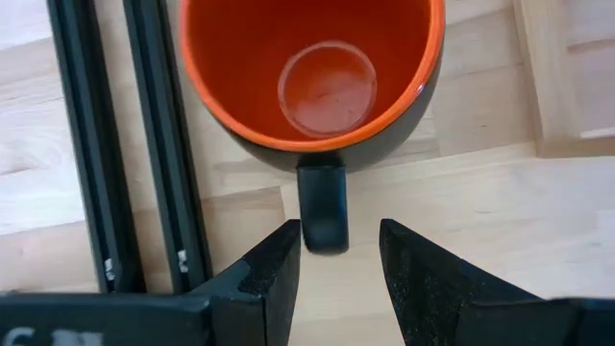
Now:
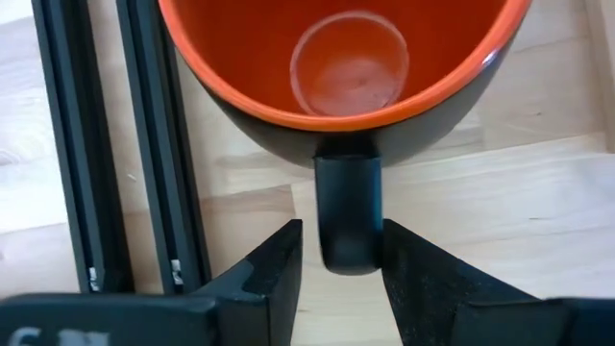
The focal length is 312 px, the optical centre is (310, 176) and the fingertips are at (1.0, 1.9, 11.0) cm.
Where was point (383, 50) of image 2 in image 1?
[355, 73]
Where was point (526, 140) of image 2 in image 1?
[472, 148]
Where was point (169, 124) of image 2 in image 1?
[174, 134]
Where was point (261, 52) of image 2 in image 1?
[254, 79]
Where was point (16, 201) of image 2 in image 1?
[35, 202]
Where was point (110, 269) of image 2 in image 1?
[125, 262]
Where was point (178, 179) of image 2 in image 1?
[182, 181]
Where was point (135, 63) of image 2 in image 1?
[145, 83]
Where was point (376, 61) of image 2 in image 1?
[349, 83]
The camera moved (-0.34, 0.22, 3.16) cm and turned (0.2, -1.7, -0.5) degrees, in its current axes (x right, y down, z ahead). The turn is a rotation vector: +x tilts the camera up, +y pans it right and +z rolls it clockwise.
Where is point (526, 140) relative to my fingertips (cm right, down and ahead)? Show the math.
In image 1: (472, 148)
Lens distortion: small
With the camera's turn undone = (472, 148) rotated by (-0.2, 1.7, 0.5) degrees = (484, 150)
Parallax in x = 484 - 526 = -42 px
Pixels from centre = 484 - 310 = 174 px
Depth = (focal length · move right - pixels from centre · move ahead) / parallax = (312 · (-0.34) - 174 · 3.16) / (-42) = (-106.08 - 549.84) / (-42) = -655.92 / (-42) = 15.6 cm
Right of the camera = (x - centre x) · depth / focal length = (526 - 310) · 15.6 / 312 = 10.8 cm
Down from the camera = (y - centre y) · depth / focal length = (140 - 176) · 15.6 / 312 = -1.8 cm
Offset = (right, down, depth) - fingertips = (10.8, -1.8, 15.6) - (1.0, 1.9, 11.0) = (9.8, -3.7, 4.6) cm
If I closed now, would that point be between the fingertips? no
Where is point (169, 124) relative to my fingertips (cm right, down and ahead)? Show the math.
In image 1: (174, 134)
Lens distortion: small
With the camera's turn undone = (174, 134) rotated by (-0.2, 1.7, 0.5) degrees = (185, 134)
Parallax in x = 185 - 169 = 16 px
Pixels from centre = 185 - 310 = -125 px
Depth = (focal length · move right - pixels from centre · move ahead) / parallax = (312 · (-0.34) - (-125) · 3.16) / 16 = (-106.08 - (-395)) / 16 = 288.92 / 16 = 18.1 cm
Right of the camera = (x - centre x) · depth / focal length = (169 - 310) · 18.1 / 312 = -8.2 cm
Down from the camera = (y - centre y) · depth / focal length = (124 - 176) · 18.1 / 312 = -3.0 cm
Offset = (right, down, depth) - fingertips = (-8.2, -3.0, 18.1) - (1.0, 1.9, 11.0) = (-9.2, -4.9, 7.1) cm
If I closed now, would that point be between the fingertips? no
